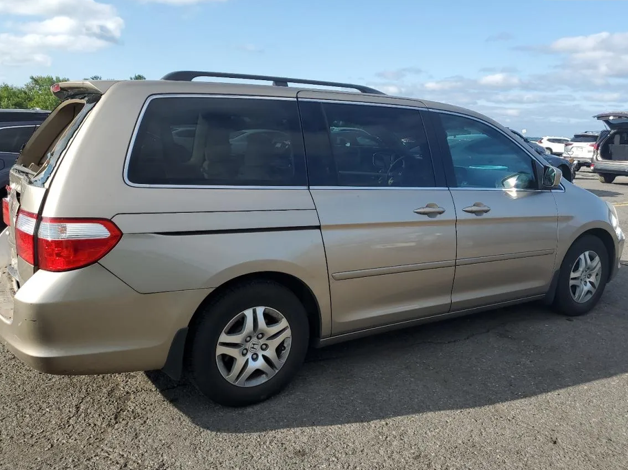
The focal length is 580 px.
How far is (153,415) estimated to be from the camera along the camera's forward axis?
3201mm

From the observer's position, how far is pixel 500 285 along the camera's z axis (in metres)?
4.40

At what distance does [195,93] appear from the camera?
3.24 meters

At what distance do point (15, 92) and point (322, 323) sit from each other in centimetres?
6440

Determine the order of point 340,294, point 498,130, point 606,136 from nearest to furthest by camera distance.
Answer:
point 340,294, point 498,130, point 606,136

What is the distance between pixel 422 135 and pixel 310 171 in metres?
1.04

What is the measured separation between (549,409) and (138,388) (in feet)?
8.01

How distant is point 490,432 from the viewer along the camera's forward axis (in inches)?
122

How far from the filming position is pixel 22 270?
298 cm

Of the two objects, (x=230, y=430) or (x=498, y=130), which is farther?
(x=498, y=130)

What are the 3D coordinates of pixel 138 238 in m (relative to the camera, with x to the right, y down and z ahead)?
(-0.86, 0.01, 2.84)

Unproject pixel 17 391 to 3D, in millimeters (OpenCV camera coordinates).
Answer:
(-1743, 925, 3422)

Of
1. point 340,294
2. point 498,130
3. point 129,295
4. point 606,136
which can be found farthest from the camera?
point 606,136

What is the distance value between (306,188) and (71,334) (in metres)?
1.50

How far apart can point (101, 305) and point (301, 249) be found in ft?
3.64

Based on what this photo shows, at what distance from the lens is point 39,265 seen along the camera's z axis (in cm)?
279

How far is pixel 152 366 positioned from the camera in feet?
9.98

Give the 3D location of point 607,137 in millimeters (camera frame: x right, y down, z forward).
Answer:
(8961, -2964, 17590)

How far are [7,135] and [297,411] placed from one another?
6435mm

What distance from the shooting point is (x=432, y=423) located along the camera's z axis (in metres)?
3.17

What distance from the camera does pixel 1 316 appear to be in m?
3.02

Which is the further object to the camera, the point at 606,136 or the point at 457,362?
the point at 606,136

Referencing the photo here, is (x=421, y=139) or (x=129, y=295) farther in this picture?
(x=421, y=139)
